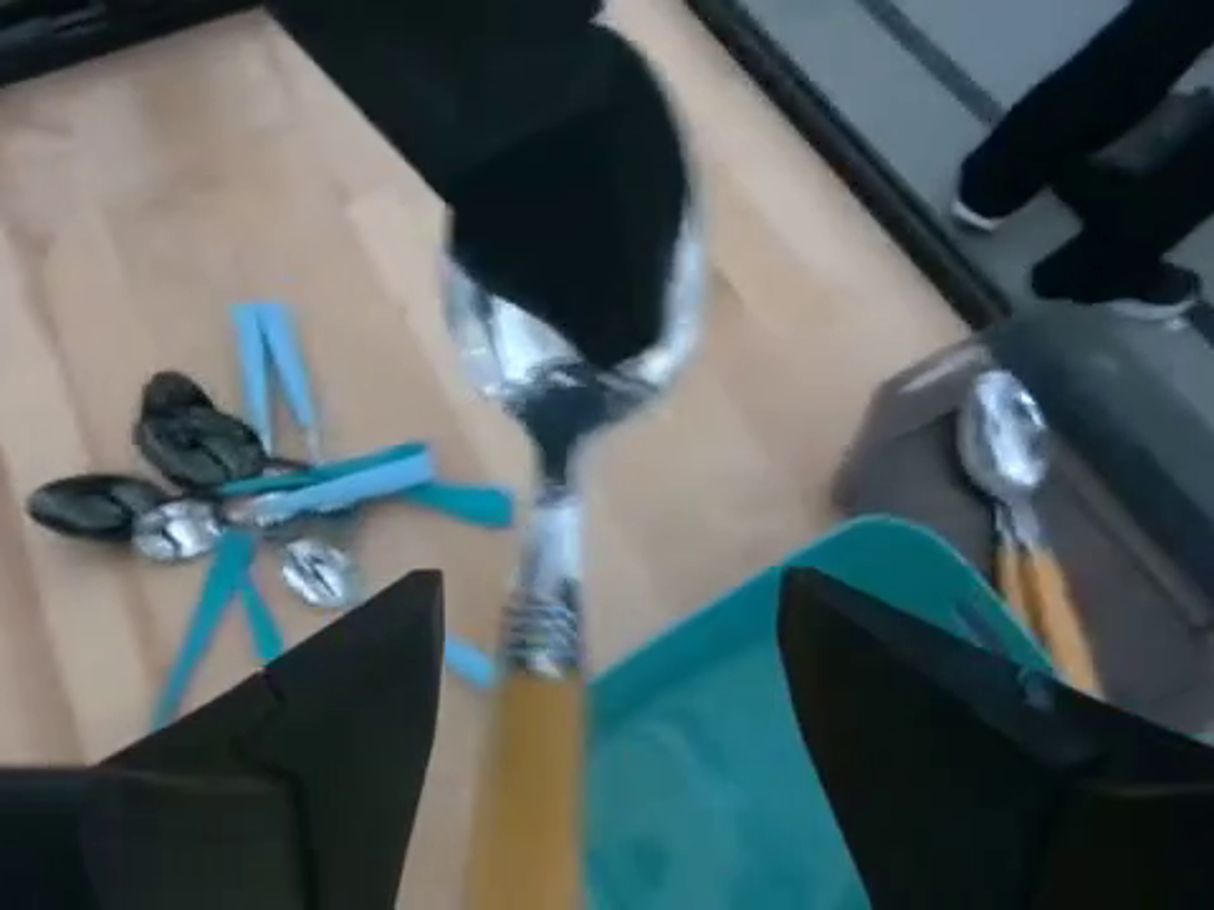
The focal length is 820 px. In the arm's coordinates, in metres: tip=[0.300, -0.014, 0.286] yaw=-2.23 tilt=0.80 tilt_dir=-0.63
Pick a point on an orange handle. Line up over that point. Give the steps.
Orange handle: pixel (527, 757)
Going straight down, the gripper lands at: (569, 778)
Offset right in the image ≈ -0.012 m
Offset up in the image ≈ -0.019 m (as if seen from straight overhead; perspective puts the point's pixel above the landing spot)
Image right, in the arm's axes = (cos(yaw), sin(yaw)) = (cos(-2.23), sin(-2.23)) = (-0.612, -0.790)
Image up, in the arm's axes = (-sin(yaw), cos(yaw)) = (0.790, -0.612)
Move = offset right × image right + offset up × image up = -0.012 × (-0.612, -0.790) + (-0.019) × (0.790, -0.612) = (-0.008, 0.021) m
Target = tip + move = (0.300, -0.014) + (-0.008, 0.021) = (0.292, 0.007) m
Distance to move = √((-0.008)² + 0.021²) = 0.022 m
Lined up before the move (within 0.02 m)? 0.022 ≥ 0.02, so no
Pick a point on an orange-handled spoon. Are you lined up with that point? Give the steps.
Orange-handled spoon: pixel (565, 380)
Going straight down, the gripper lands at: (569, 778)
Offset right in the image ≈ -0.005 m
Offset up in the image ≈ 0.038 m
Image right, in the arm's axes = (cos(yaw), sin(yaw)) = (cos(-2.23), sin(-2.23)) = (-0.612, -0.790)
Image up, in the arm's axes = (-sin(yaw), cos(yaw)) = (0.790, -0.612)
Move = offset right × image right + offset up × image up = -0.005 × (-0.612, -0.790) + 0.038 × (0.790, -0.612) = (0.033, -0.019) m
Target = tip + move = (0.300, -0.014) + (0.033, -0.019) = (0.333, -0.033) m
Distance to move = √(0.033² + (-0.019)²) = 0.038 m
Lined up (within 0.02 m)? 0.038 ≥ 0.02, so no
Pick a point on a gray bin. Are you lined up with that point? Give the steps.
Gray bin: pixel (1159, 506)
Going straight down, the gripper lands at: (569, 778)
Offset right in the image ≈ 0.309 m
Offset up in the image ≈ 0.130 m
Image right, in the arm's axes = (cos(yaw), sin(yaw)) = (cos(-2.23), sin(-2.23)) = (-0.612, -0.790)
Image up, in the arm's axes = (-sin(yaw), cos(yaw)) = (0.790, -0.612)
Move = offset right × image right + offset up × image up = 0.309 × (-0.612, -0.790) + 0.130 × (0.790, -0.612) = (-0.086, -0.324) m
Target = tip + move = (0.300, -0.014) + (-0.086, -0.324) = (0.214, -0.338) m
Distance to move = √((-0.086)² + (-0.324)²) = 0.335 m
Lined up (within 0.02 m)? 0.335 ≥ 0.02, so no
